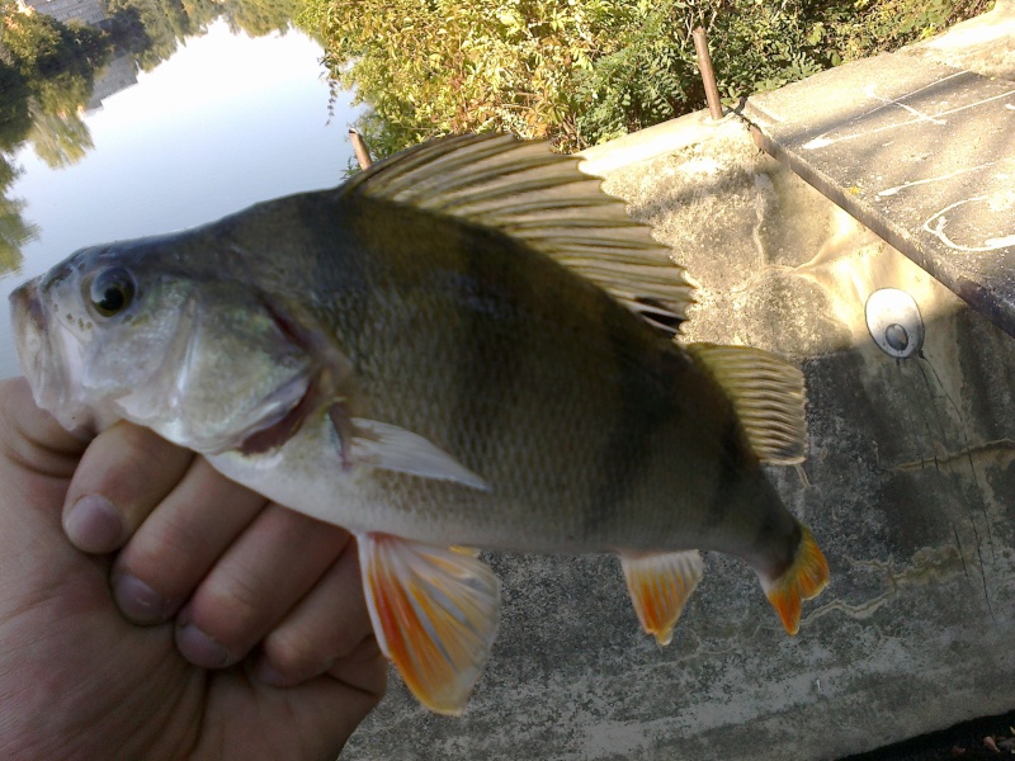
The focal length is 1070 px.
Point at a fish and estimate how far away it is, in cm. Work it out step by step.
Position in the image: (442, 387)
Opposite edges: (23, 286), (810, 533)
Apparent size = sqrt((810 - 23)^2 + (533 - 286)^2) = 825 px
Real size ≈ 21.0 cm
Depth = focal length * real size / apparent size = 1070 * 21.0 / 825 = 27.2 cm
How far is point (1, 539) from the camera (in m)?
0.274
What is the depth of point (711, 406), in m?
0.300
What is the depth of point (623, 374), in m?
0.284
